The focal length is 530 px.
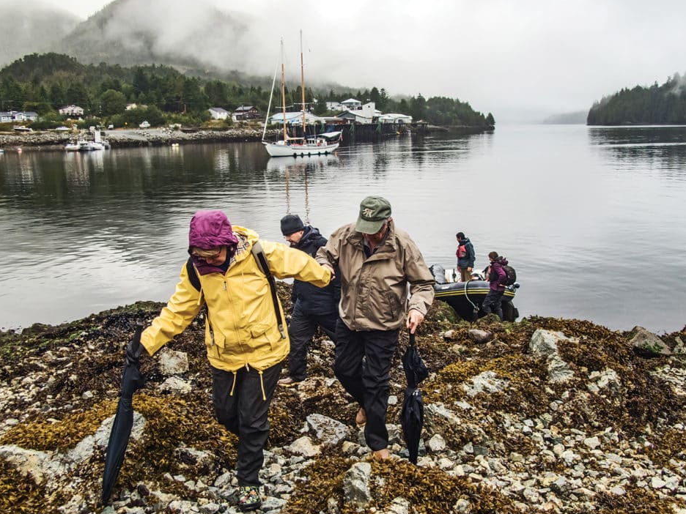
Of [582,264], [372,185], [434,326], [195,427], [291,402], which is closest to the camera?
[195,427]

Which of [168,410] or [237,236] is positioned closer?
[237,236]

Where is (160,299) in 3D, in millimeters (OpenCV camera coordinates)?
(-5422, 1275, 15751)

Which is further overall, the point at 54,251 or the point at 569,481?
the point at 54,251

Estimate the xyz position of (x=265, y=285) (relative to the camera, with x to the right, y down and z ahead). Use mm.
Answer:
(-635, 233, 4354)

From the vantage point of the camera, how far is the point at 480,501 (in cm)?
396

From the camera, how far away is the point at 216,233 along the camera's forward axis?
13.1 feet

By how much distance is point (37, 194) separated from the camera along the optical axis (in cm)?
4082

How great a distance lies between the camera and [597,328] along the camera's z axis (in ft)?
26.0

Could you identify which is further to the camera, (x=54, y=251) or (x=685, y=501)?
(x=54, y=251)

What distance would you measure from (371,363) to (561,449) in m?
2.25

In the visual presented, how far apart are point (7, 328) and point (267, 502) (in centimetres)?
1185

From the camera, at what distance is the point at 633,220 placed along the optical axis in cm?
2943

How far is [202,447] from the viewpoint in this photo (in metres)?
5.09

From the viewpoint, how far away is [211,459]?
4987 mm

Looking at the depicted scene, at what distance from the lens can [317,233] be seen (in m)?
7.11

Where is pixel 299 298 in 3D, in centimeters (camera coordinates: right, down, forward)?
(-60, 57, 733)

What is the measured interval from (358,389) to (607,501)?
7.97 ft

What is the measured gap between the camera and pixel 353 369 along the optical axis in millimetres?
5264

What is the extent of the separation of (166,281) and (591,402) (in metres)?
14.4

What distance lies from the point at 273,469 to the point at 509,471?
2.26 metres

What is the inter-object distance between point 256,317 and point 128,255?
18724 millimetres

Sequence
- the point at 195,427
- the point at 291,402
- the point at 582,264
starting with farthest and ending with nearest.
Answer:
the point at 582,264, the point at 291,402, the point at 195,427
